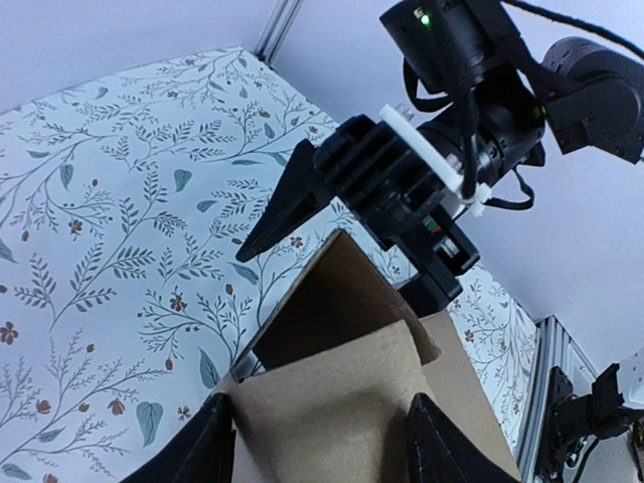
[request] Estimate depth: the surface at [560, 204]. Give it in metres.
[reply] 0.441 m
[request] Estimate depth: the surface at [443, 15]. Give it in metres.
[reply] 0.149 m
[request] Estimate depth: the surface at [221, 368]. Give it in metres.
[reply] 0.245 m
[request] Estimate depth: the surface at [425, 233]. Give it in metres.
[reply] 0.158 m
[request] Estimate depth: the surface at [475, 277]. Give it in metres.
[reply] 0.471 m
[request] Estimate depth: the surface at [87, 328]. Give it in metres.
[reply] 0.209 m
